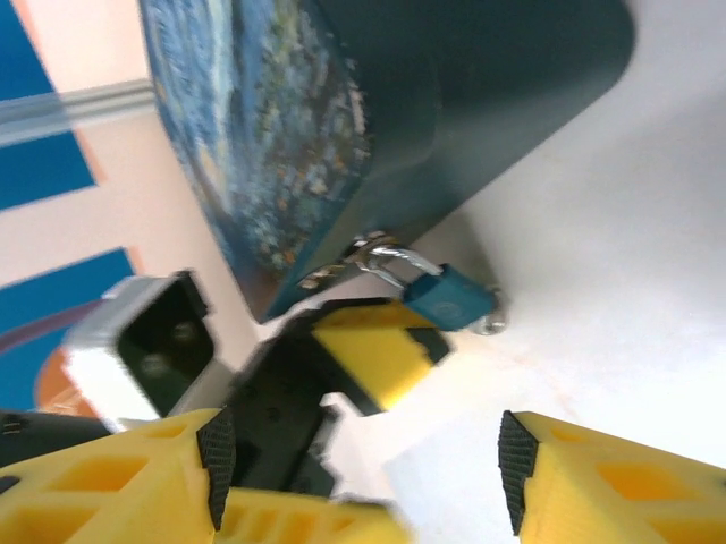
**What depth does the camera see the surface at (231,108) at (millimeters)? Roughly is fine.**
118 mm

**What depth does the camera see the surface at (163,439) at (millimeters)? Roughly is fine.**
76 mm

**What depth does the camera see the surface at (548,275) at (millimeters)? Roughly is fine.**
145 mm

**What depth does the camera see the surface at (217,297) at (millimeters)? Roughly is fine.**
753 mm

